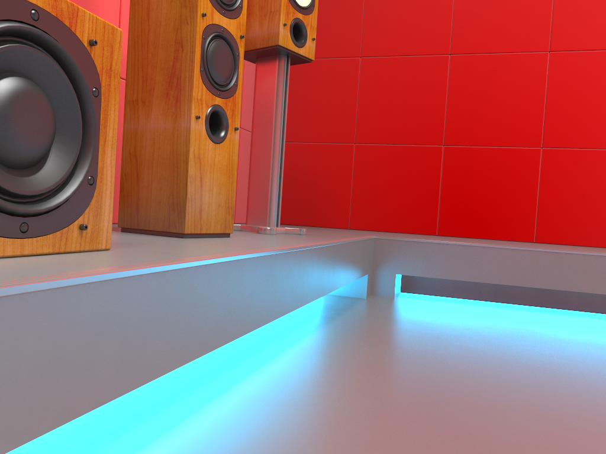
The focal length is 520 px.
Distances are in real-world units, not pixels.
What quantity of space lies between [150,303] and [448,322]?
128cm

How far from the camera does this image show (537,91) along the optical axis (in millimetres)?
2752

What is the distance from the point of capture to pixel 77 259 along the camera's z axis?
0.70 m

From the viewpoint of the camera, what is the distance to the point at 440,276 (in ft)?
7.00

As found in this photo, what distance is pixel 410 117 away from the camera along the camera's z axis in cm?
295

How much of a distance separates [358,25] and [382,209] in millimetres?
1079

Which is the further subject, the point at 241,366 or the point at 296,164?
the point at 296,164

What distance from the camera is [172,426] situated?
79 cm

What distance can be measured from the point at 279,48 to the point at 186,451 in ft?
4.66

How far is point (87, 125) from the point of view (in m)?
0.79

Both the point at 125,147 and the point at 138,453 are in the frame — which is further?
the point at 125,147

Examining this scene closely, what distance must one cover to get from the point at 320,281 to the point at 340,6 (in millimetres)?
2183

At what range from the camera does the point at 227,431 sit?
0.78 metres

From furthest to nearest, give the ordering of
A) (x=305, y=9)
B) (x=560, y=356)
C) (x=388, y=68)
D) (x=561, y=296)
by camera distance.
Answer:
(x=388, y=68) > (x=561, y=296) > (x=305, y=9) > (x=560, y=356)

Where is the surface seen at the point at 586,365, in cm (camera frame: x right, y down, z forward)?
(70, 34, 130)

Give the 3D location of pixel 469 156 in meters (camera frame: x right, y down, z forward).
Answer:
(0.91, -0.38, 2.86)

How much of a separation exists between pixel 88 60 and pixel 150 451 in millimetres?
566

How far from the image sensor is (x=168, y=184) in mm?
1307

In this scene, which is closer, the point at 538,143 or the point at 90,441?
the point at 90,441

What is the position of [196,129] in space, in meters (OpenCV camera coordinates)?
(-0.26, -0.24, 1.29)

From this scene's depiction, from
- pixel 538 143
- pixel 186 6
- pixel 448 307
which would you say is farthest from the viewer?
pixel 538 143

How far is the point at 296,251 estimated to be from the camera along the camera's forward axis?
4.01ft

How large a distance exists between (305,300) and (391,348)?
0.84 feet
